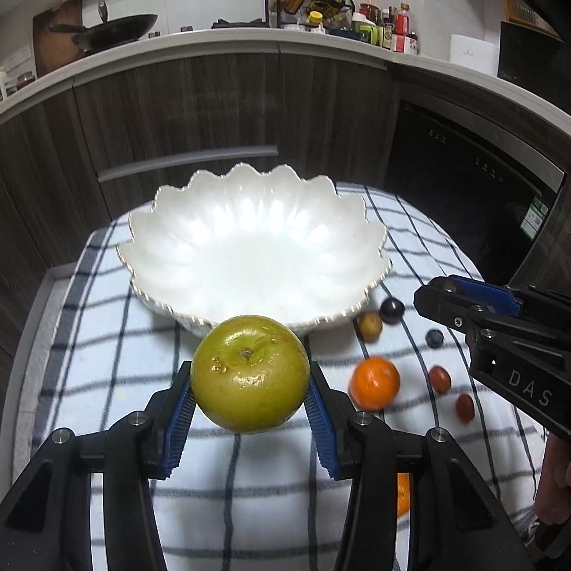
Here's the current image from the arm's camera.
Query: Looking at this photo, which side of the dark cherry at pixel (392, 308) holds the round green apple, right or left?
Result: Left
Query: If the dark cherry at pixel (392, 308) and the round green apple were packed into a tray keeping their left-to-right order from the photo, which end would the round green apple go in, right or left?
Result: Left
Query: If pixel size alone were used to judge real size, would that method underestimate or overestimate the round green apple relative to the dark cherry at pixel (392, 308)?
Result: Overestimate
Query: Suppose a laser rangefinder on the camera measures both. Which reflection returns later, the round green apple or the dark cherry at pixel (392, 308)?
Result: The dark cherry
